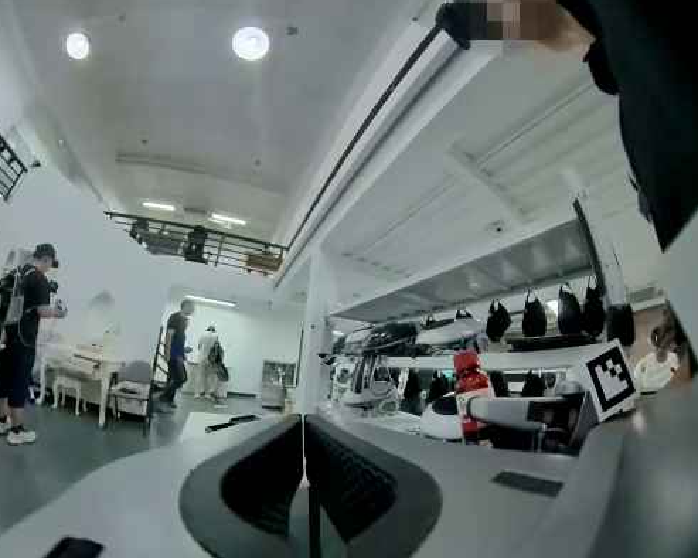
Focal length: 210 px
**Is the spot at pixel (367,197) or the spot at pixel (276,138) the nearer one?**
The spot at pixel (367,197)

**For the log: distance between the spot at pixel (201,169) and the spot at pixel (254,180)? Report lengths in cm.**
156 cm

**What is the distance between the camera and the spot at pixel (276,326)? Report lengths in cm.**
560 cm

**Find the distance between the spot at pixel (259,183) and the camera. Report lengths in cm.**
576 cm

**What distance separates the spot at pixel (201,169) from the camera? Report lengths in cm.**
492 cm

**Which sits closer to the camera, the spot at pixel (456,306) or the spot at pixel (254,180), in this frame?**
The spot at pixel (456,306)

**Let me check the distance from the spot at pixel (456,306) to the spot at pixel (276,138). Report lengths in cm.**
512 cm

